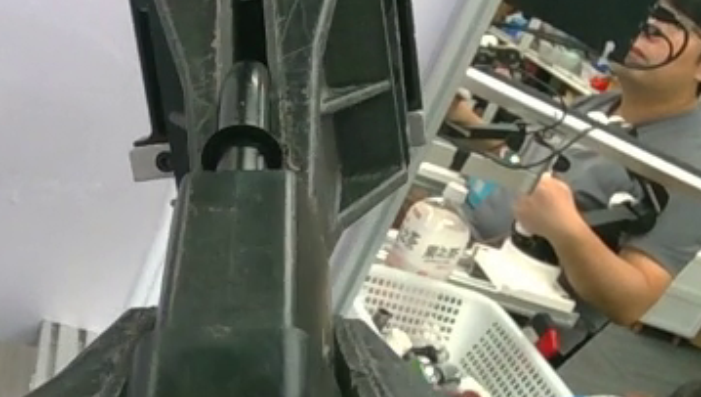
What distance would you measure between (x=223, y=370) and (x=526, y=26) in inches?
38.37

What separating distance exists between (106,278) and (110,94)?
7.88 inches

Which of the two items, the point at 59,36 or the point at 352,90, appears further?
the point at 59,36

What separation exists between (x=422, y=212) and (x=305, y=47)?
40.51 inches

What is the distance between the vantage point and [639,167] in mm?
1046

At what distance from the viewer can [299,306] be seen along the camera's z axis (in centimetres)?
10.7

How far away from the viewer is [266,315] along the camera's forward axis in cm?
10.4

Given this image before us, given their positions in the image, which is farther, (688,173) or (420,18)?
(688,173)

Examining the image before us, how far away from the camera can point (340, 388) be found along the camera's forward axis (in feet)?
0.365

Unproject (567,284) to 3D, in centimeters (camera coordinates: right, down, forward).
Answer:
(39.0, 15.8, 158.9)

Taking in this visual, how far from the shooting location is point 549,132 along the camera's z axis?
1.056 m

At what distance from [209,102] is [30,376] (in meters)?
0.730

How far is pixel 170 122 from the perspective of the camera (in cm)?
21.1

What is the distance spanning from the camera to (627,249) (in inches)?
64.56

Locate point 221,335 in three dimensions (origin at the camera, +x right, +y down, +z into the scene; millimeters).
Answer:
(-16, 17, 101)

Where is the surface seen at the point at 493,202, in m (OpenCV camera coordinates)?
(0.233, 0.007, 1.448)

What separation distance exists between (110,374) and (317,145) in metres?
0.064

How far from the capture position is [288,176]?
0.421 ft

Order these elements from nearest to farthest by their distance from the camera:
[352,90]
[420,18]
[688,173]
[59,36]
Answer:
1. [352,90]
2. [59,36]
3. [420,18]
4. [688,173]

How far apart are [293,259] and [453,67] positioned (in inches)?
29.49

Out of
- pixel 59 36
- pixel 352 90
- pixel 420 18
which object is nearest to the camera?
pixel 352 90

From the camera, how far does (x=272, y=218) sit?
0.120 m

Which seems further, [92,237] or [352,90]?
[92,237]
